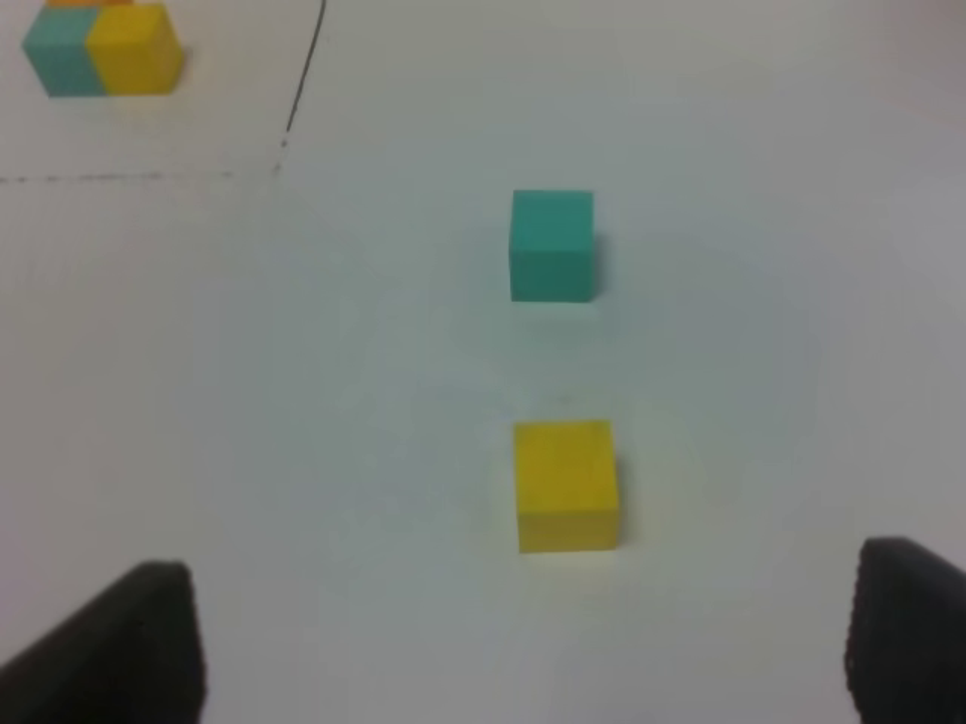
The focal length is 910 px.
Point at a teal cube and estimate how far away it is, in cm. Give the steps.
Position in the image: (554, 246)
Opposite edges: (553, 190), (553, 302)
Span in pixels = 302 − 190 = 112 px
Physical span ≈ 5.5 cm
Distance = focal length × physical span ÷ span in pixels = 910 × 5.5 ÷ 112 = 44.7 cm
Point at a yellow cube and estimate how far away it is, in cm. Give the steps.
Position in the image: (566, 483)
Opposite edges: (565, 421), (570, 550)
Span in pixels = √((570 − 565)² + (550 − 421)²) = 129 px
Physical span ≈ 5.2 cm
Distance = focal length × physical span ÷ span in pixels = 910 × 5.2 ÷ 129 = 36.7 cm
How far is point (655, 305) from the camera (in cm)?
45.2
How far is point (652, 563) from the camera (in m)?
0.368
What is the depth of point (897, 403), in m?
0.409
